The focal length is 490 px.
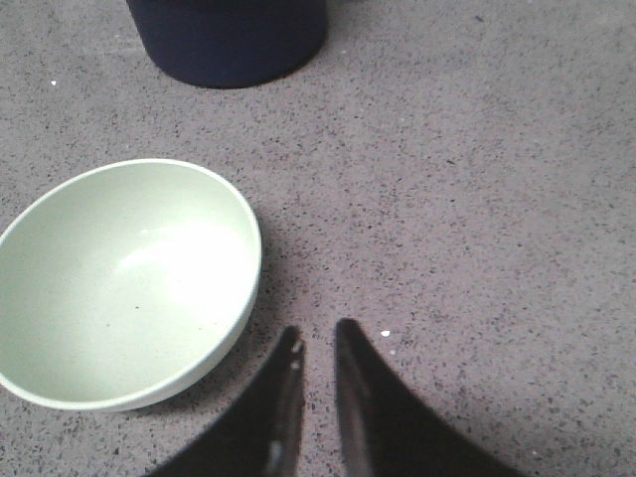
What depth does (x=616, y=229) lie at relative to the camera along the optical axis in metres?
0.293

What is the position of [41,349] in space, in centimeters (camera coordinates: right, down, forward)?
(-13.8, 6.2, 24.9)

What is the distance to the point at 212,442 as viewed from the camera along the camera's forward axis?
69 millimetres

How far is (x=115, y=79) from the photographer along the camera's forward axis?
0.406 meters

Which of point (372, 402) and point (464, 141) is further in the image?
point (464, 141)

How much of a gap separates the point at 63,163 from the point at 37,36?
0.575 feet

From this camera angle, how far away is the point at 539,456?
225mm

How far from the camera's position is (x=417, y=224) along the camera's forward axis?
30.3 centimetres

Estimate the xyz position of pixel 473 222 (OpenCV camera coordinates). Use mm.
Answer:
(98, -3, 302)

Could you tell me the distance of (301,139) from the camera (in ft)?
1.157

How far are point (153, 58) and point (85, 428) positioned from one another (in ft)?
0.928

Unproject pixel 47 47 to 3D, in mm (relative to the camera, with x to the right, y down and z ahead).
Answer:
(-237, -160, 438)

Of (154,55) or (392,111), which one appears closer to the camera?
(392,111)

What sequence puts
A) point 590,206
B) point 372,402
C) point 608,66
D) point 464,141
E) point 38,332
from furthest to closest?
point 608,66 > point 464,141 > point 590,206 > point 38,332 > point 372,402

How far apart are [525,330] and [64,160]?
323mm

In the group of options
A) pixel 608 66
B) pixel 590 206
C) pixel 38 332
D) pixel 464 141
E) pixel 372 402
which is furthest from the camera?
pixel 608 66

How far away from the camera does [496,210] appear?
0.306 metres

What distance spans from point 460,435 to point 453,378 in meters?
0.192

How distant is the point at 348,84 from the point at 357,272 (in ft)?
0.555

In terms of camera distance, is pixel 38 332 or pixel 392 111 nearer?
pixel 38 332

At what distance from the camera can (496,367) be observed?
9.82 inches

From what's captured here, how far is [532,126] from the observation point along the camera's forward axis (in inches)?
13.62

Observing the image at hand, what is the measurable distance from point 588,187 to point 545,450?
168 millimetres
